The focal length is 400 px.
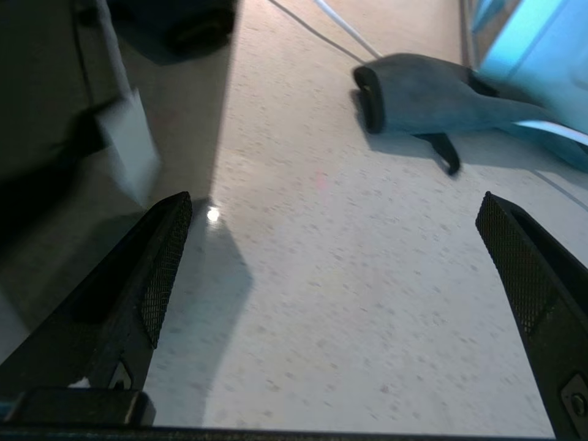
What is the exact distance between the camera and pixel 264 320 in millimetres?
199

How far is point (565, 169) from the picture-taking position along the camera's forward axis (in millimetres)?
352

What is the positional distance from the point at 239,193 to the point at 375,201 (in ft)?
0.310

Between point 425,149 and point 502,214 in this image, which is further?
point 425,149

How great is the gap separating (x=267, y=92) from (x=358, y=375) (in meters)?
0.230

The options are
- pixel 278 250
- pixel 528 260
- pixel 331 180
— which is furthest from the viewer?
pixel 331 180

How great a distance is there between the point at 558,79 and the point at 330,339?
32.8 centimetres

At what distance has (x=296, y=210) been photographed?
253 mm

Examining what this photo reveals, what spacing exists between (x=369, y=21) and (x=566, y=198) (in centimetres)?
29.0

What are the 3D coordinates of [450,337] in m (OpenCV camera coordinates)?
(0.086, 0.064, 0.214)

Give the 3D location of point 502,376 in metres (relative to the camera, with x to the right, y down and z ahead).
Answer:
(0.111, 0.084, 0.205)

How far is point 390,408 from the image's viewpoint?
0.183m

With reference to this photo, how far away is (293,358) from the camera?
0.188m

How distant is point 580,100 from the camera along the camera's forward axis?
0.355m

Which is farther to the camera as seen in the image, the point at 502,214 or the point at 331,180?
the point at 331,180

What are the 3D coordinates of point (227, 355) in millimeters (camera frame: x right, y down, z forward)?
(-31, 63, 183)

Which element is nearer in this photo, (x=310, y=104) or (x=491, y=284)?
(x=491, y=284)

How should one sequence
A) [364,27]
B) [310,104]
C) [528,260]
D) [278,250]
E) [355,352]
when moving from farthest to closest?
[364,27] > [310,104] > [278,250] > [355,352] > [528,260]

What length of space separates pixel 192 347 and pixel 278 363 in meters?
0.041

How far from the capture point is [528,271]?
94mm

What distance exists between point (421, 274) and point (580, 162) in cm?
24.2

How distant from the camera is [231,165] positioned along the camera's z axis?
264mm

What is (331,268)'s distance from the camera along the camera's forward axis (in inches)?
9.04
